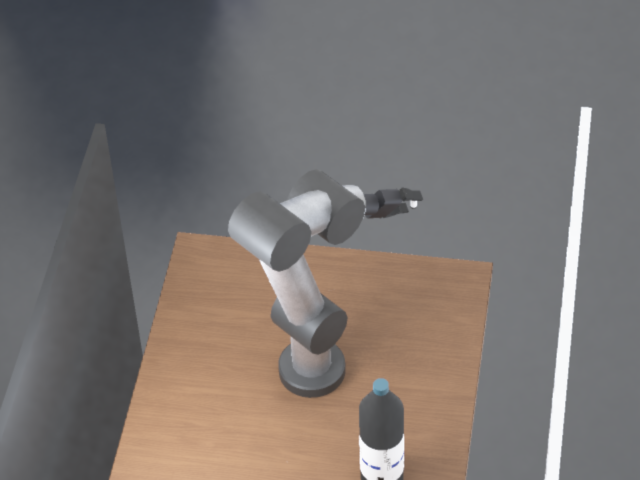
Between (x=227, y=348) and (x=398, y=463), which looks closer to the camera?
(x=398, y=463)

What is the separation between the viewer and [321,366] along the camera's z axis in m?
3.969

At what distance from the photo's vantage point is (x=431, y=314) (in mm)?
4137

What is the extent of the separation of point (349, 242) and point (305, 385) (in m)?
1.568

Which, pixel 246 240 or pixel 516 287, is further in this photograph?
pixel 516 287

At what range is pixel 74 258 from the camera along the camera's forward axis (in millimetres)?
3965

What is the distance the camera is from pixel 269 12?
619.0 cm

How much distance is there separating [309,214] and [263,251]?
0.161 m

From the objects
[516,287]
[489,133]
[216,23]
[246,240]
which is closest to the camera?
[246,240]

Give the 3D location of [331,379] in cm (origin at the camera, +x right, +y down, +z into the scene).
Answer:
(2.4, 29.4, 398.3)

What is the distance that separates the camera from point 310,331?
383.6 cm

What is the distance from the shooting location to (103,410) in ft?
14.289

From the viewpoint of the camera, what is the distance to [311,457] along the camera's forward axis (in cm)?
389.5

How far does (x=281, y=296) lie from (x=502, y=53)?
8.085 ft

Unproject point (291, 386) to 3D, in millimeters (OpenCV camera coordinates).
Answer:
(-60, 309, 3986)

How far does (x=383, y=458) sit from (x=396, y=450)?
1.19 inches

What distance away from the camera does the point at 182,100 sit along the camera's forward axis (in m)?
5.928
